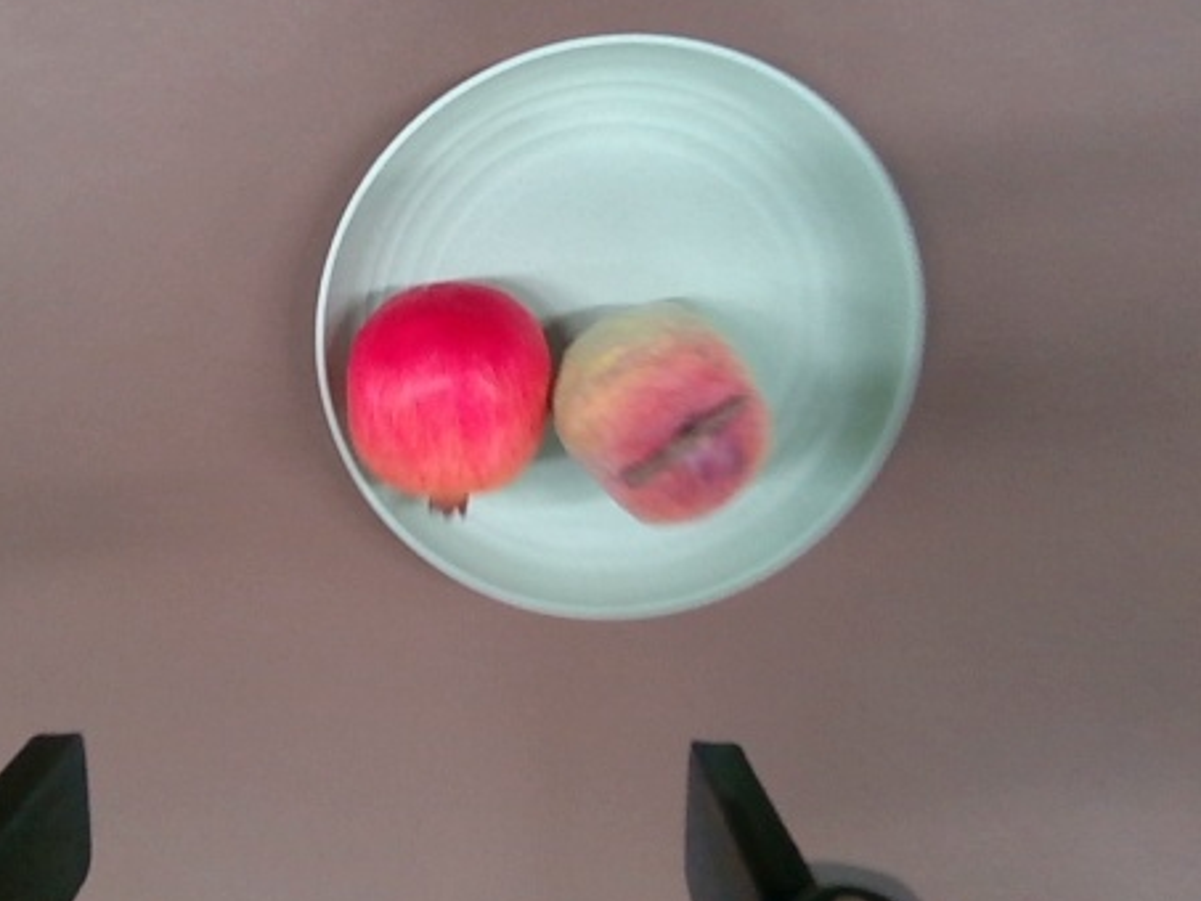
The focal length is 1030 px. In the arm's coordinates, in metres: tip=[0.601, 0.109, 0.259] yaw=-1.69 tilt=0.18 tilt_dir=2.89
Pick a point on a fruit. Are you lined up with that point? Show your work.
Fruit: at (449, 367)
Spot straight below the gripper: (441, 401)
Error right in the image: about 0.003 m
Error up in the image: about 0.011 m
Image right, in the arm's axes = (cos(yaw), sin(yaw)) = (cos(-1.69), sin(-1.69)) = (-0.119, -0.993)
Image up, in the arm's axes = (-sin(yaw), cos(yaw)) = (0.993, -0.119)
Move = error right * image right + error up * image up = 0.003 * (-0.119, -0.993) + 0.011 * (0.993, -0.119) = (0.011, -0.004) m
Target = tip + move = (0.601, 0.109) + (0.011, -0.004) = (0.612, 0.105) m
Length of the move = sqrt(0.011^2 + (-0.004)^2) = 0.012 m
Lined up (within 0.02 m)? 0.012 < 0.02, so yes
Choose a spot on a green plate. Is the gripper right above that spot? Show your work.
Green plate: at (592, 176)
Spot straight below the gripper: (441, 401)
Error right in the image: about 0.055 m
Error up in the image: about 0.070 m
Image right, in the arm's axes = (cos(yaw), sin(yaw)) = (cos(-1.69), sin(-1.69)) = (-0.119, -0.993)
Image up, in the arm's axes = (-sin(yaw), cos(yaw)) = (0.993, -0.119)
Move = error right * image right + error up * image up = 0.055 * (-0.119, -0.993) + 0.070 * (0.993, -0.119) = (0.063, -0.063) m
Target = tip + move = (0.601, 0.109) + (0.063, -0.063) = (0.664, 0.046) m
Length of the move = sqrt(0.063^2 + (-0.063)^2) = 0.089 m
Lined up (within 0.02 m)? 0.089 >= 0.02, so no
